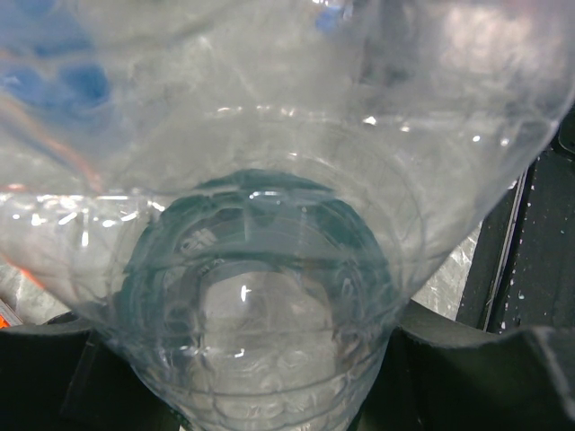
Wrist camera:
Prompt: Which is closer to the camera if you compare the surface at [552, 278] and the surface at [565, 151]?
Response: The nearer one is the surface at [552, 278].

Prompt: depth of the surface at [86, 110]
Response: About 27.8 centimetres from the camera.

Prompt: Need depth of the surface at [441, 387] from the camera.
Response: Roughly 6.1 centimetres.

Prompt: Estimate depth: the surface at [46, 174].
Response: About 26.6 centimetres from the camera.

Prompt: Please report how much more distance separates the camera from the surface at [566, 125] than from the surface at [38, 250].
Response: Depth difference is 10.9 centimetres.

Prompt: What is the direct line distance between the surface at [565, 151] and the surface at [46, 174]?
Response: Estimated: 47.2 centimetres.

